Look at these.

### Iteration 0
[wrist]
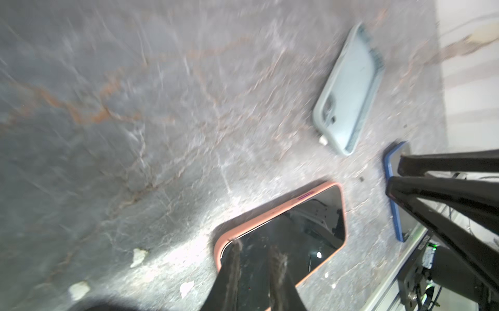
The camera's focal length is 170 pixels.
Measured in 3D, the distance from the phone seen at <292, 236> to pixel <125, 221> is 13.2 cm.
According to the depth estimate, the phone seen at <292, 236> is 16.3 cm from the camera.
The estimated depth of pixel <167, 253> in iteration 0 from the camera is 12.0 cm.
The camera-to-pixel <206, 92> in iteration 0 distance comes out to 13.2 cm.

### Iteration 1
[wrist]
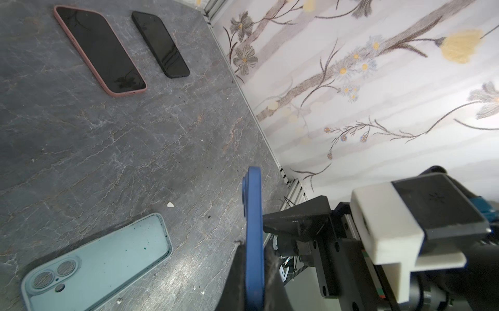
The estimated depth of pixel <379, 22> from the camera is 49.4 cm.
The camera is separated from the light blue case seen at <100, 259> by 23.3 cm.
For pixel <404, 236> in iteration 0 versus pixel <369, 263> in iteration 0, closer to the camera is pixel <369, 263> in iteration 0.

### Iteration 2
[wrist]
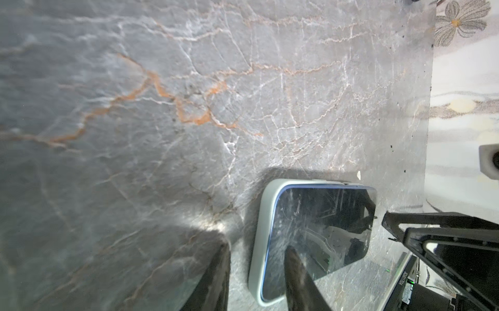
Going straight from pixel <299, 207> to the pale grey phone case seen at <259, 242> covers 3.3 cm.
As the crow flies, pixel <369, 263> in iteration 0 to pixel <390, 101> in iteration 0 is 23.0 cm.
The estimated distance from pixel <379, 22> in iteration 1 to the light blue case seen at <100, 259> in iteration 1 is 78.2 cm.

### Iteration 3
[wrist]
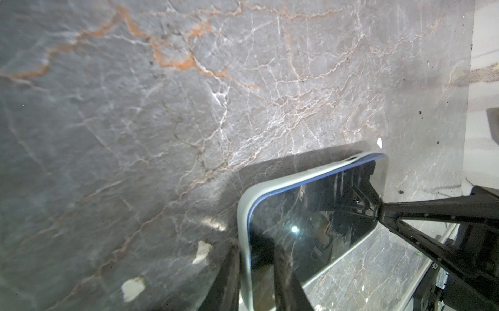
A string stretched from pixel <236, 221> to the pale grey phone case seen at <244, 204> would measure 1.7 cm.
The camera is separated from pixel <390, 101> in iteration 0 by 27.4 cm.
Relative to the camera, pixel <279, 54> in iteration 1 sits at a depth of 63.9 cm.
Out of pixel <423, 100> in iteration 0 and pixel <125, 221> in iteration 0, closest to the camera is pixel <125, 221> in iteration 0.
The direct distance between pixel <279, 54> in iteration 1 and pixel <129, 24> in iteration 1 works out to 45.3 cm.
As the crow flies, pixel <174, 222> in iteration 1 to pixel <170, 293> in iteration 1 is 10.1 cm.
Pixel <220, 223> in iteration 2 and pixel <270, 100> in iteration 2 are 7.6 cm apart.
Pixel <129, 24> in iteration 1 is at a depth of 38.0 cm.
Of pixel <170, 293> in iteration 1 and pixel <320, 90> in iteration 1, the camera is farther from pixel <320, 90> in iteration 1.
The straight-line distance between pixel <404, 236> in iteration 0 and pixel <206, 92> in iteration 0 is 35.6 cm.
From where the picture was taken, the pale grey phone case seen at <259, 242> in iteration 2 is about 10.7 cm away.
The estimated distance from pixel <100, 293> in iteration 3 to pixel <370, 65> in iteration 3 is 22.9 cm.
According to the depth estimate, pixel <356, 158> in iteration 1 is 64.4 cm from the camera.
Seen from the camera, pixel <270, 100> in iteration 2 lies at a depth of 11.2 cm.
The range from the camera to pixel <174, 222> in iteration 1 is 32.2 cm.
